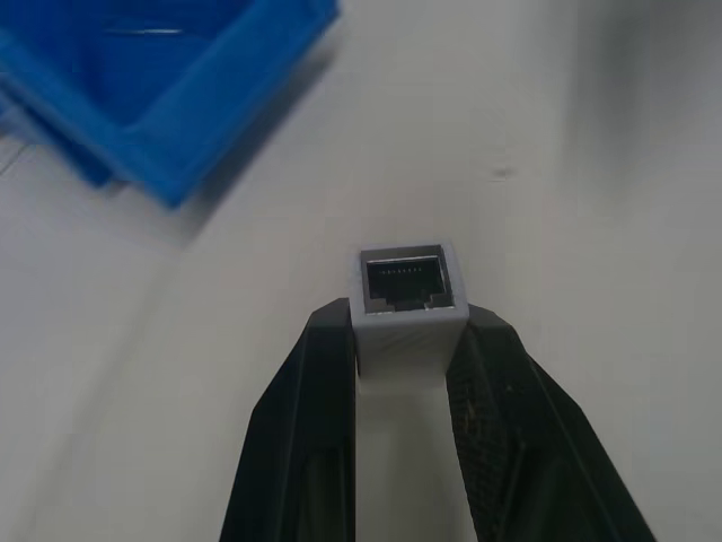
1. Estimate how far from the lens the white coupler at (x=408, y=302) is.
8.2 cm or so.
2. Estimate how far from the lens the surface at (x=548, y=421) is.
6.2 cm or so.
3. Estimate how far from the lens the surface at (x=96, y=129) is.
13.9 cm or so.
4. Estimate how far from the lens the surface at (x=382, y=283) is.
8.4 cm or so.
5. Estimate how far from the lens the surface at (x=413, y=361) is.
9.1 cm or so.
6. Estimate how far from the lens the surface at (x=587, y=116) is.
17.7 cm or so.
